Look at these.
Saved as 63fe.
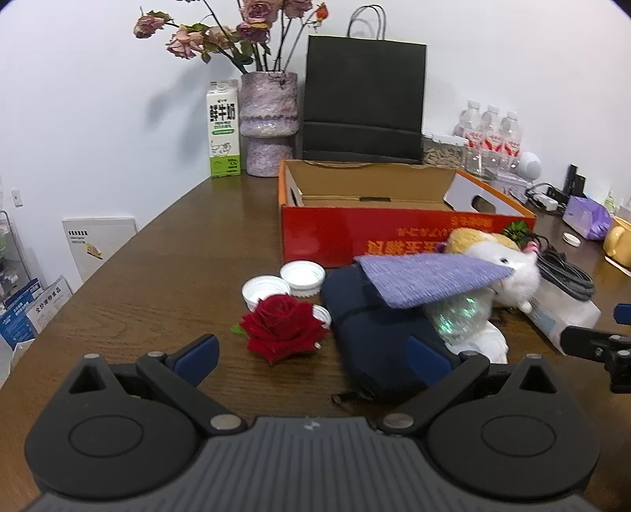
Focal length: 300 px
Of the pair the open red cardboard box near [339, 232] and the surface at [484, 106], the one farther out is the surface at [484, 106].
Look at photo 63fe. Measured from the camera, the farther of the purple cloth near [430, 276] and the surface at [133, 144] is the surface at [133, 144].
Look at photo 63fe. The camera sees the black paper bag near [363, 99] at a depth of 0.54 meters.
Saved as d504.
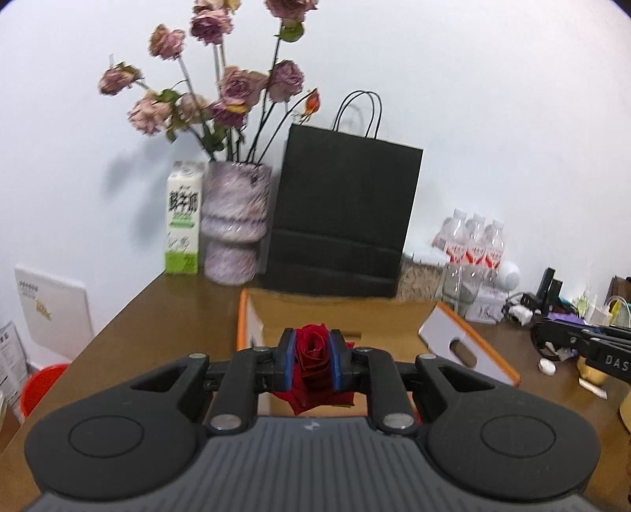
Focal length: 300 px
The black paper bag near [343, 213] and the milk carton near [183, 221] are 0.31 meters apart.
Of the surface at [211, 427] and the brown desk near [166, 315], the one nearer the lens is the surface at [211, 427].
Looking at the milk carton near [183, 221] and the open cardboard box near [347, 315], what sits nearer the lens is the open cardboard box.
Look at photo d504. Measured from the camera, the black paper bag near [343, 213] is 0.54 meters away.
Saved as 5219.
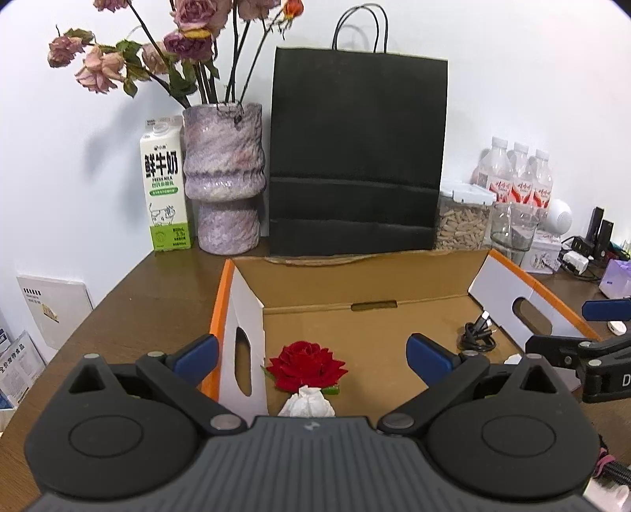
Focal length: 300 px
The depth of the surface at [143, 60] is 0.33 meters.
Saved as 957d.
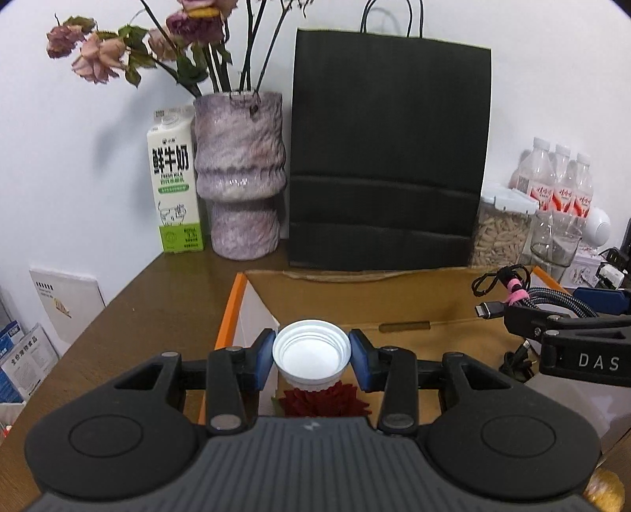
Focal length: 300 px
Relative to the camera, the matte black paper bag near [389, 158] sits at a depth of 0.34 meters.
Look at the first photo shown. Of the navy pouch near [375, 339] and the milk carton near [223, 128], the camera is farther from the milk carton.
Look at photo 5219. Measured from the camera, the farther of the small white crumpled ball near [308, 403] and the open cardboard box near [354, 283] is the open cardboard box.
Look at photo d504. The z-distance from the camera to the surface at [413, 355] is 0.43 meters.
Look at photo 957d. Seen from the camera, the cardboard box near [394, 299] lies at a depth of 0.28 meters.
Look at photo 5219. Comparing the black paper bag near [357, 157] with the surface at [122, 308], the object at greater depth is the black paper bag near [357, 157].
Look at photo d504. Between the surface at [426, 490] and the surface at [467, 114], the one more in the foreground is the surface at [426, 490].
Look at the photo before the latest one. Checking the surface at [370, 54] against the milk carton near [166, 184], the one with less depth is the surface at [370, 54].
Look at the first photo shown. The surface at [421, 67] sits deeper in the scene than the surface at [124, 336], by 0.26 meters.
